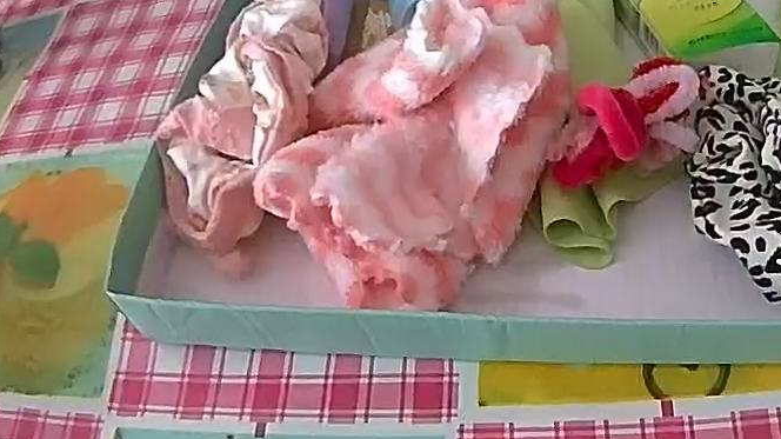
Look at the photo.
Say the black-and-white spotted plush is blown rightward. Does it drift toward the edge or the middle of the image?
the edge
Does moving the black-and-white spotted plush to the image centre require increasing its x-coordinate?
no
